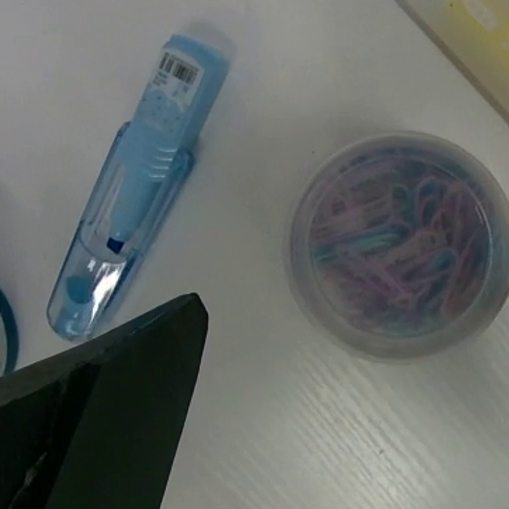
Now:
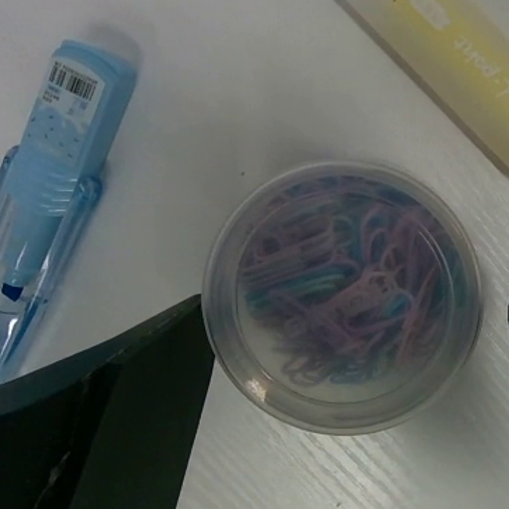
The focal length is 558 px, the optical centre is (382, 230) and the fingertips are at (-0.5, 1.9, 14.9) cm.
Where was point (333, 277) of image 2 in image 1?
[390, 236]
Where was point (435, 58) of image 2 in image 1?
[484, 55]
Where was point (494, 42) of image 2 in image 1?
out of view
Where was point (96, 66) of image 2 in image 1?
[198, 56]
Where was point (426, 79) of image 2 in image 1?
[476, 73]
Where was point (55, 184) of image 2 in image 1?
[157, 154]
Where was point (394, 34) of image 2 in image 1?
[448, 33]
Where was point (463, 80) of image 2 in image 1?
[508, 75]
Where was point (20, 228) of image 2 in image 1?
[126, 191]
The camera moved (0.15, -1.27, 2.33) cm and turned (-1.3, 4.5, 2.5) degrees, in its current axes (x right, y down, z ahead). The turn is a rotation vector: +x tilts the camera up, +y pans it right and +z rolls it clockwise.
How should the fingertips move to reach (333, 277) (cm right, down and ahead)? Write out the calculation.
Match in image 1: (390, 236)
Lens distortion: small
With the camera's turn undone = (390, 236) rotated by (1.3, -4.5, -2.5) degrees = (346, 224)
Parallax in y = 224 − 277 = -53 px
Pixels from centre = 224 − 230 = -6 px
Depth = (focal length × move down − pixels from centre × move ahead) / parallax = (558 × (-1.27) − (-6) × 2.33) / (-53) = (-708.66 − (-13.98)) / (-53) = -694.68 / (-53) = 13.1 cm
Right of the camera = (x − centre x) × depth / focal length = (333 − 382) × 13.1 / 558 = -1.2 cm
Down from the camera = (y − centre y) × depth / focal length = (277 − 230) × 13.1 / 558 = 1.1 cm
From the fingertips = (right, down, depth) − fingertips = (-1.2, 1.1, 13.1) − (-0.5, 1.9, 14.9) = (-0.7, -0.8, -1.8) cm
Is that point where the fingertips would close? no
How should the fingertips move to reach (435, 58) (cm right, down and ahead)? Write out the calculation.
Match in image 1: (484, 55)
Lens distortion: small
With the camera's turn undone = (484, 55) rotated by (1.3, -4.5, -2.5) degrees = (432, 40)
Parallax in y = 40 − 58 = -18 px
Pixels from centre = 40 − 230 = -190 px
Depth = (focal length × move down − pixels from centre × move ahead) / parallax = (558 × (-1.27) − (-190) × 2.33) / (-18) = (-708.66 − (-442.7)) / (-18) = -265.96 / (-18) = 14.8 cm
Right of the camera = (x − centre x) × depth / focal length = (435 − 382) × 14.8 / 558 = 1.4 cm
Down from the camera = (y − centre y) × depth / focal length = (58 − 230) × 14.8 / 558 = -4.6 cm
From the fingertips = (right, down, depth) − fingertips = (1.4, -4.6, 14.8) − (-0.5, 1.9, 14.9) = (1.9, -6.5, -0.1) cm
Is that point where the fingertips would close? no
